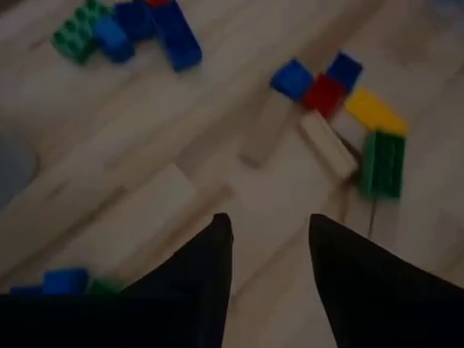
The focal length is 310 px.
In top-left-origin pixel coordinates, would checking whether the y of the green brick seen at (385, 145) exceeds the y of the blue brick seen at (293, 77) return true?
yes
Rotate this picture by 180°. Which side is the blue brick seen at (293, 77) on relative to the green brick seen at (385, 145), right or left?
right
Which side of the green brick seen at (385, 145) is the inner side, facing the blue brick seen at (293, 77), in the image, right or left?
left
